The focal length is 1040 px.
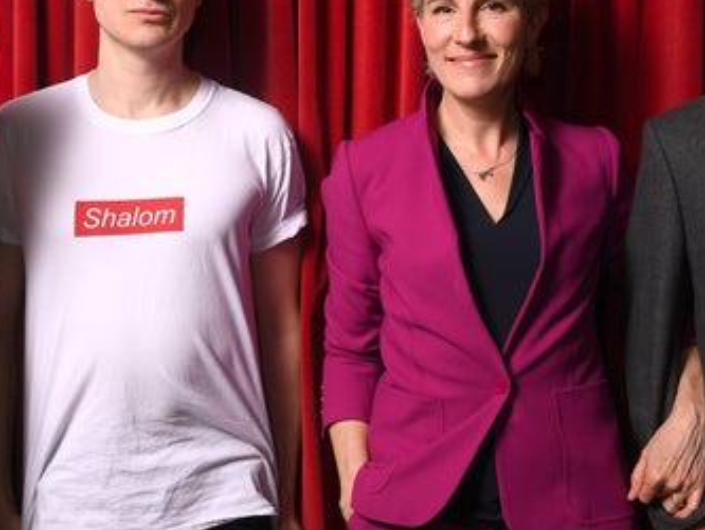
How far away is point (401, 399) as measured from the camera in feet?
5.62

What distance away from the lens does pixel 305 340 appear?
2.04 metres

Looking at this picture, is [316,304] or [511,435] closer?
[511,435]

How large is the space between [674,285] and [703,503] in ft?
1.14

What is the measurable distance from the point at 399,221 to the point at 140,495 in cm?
64

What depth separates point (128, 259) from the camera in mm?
1760

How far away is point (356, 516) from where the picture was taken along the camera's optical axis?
176 cm

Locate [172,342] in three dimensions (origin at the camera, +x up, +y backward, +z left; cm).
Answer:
(-13, -176, 30)

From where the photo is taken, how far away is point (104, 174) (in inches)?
70.5

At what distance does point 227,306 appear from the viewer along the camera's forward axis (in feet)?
6.02

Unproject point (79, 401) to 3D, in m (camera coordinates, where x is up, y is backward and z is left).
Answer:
(-0.23, -1.77, 0.47)

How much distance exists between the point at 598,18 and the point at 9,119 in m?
1.13

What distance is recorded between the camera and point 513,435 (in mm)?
1635

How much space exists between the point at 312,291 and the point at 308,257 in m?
0.07

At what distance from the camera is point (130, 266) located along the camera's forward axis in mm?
1760

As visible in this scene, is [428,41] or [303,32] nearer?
[428,41]

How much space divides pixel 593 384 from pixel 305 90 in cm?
79

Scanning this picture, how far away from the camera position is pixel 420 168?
169 cm

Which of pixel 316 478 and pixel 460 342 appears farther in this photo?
pixel 316 478

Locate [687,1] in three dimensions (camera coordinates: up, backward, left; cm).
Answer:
(50, -198, -63)

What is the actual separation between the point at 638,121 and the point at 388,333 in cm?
68
